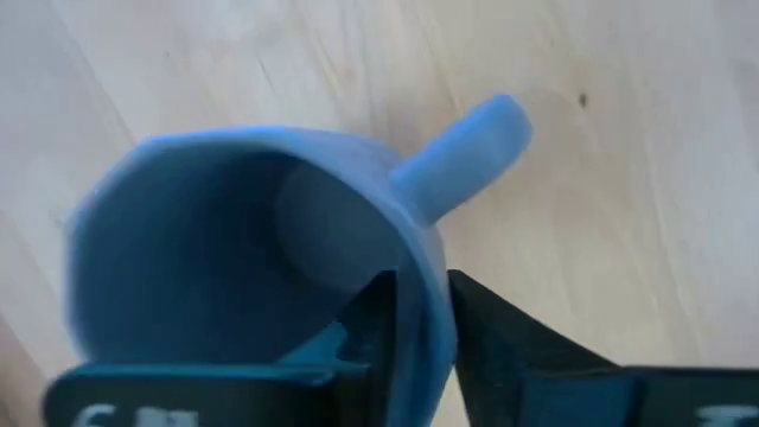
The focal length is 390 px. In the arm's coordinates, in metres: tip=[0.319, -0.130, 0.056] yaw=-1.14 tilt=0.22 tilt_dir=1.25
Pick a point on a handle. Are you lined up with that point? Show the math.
Handle: pixel (444, 176)
Where the gripper would land: (429, 231)
Offset right in the image ≈ 0.007 m
Offset up in the image ≈ 0.031 m
Image right, in the arm's axes = (cos(yaw), sin(yaw)) = (cos(-1.14), sin(-1.14)) = (0.418, -0.909)
Image up, in the arm's axes = (-sin(yaw), cos(yaw)) = (0.909, 0.418)
Move = offset right × image right + offset up × image up = 0.007 × (0.418, -0.909) + 0.031 × (0.909, 0.418) = (0.031, 0.007) m
New position = tip + move = (0.319, -0.130) + (0.031, 0.007) = (0.350, -0.123) m
Distance to move = √(0.031² + 0.007²) = 0.032 m
Lined up (within 0.02 m)? 0.032 ≥ 0.02, so no
